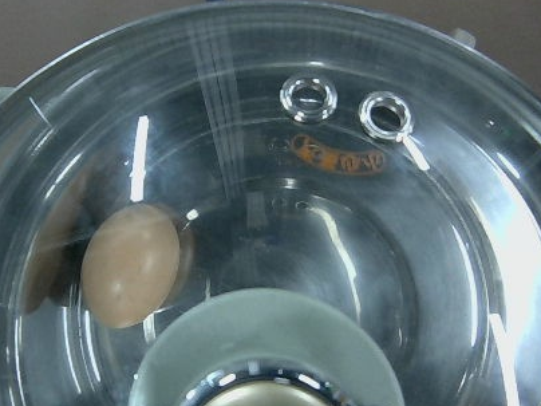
Point (x=275, y=379) and point (x=421, y=377): distance (centimeters)? Format: JSON
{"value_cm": 17.1}
Point (x=164, y=217) and point (x=105, y=316): distance (centimeters)? Format: JSON
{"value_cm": 5.0}
Point (x=520, y=196) and point (x=500, y=274): distance (centimeters)? Format: JSON
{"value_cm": 4.1}
